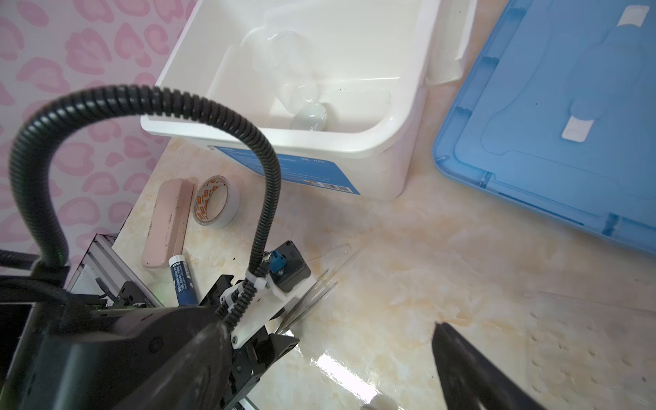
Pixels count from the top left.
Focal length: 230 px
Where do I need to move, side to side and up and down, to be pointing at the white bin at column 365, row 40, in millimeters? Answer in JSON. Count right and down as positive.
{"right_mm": 60, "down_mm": -136}
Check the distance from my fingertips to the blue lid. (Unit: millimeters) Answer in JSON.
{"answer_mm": 314}
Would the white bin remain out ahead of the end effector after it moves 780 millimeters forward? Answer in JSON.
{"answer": false}
